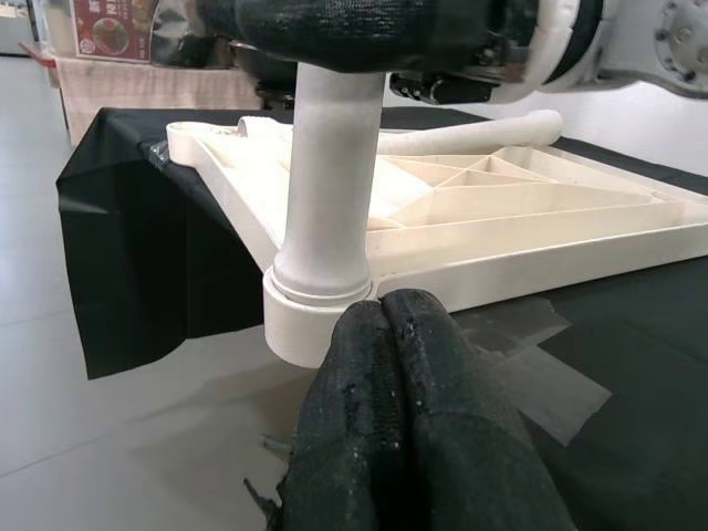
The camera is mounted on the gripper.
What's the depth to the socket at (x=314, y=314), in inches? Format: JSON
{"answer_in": 7.8}

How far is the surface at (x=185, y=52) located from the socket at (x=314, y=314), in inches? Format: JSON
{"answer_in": 49.9}

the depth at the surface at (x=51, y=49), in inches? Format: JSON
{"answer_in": 43.9}

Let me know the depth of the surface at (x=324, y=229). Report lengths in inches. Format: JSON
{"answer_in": 7.4}

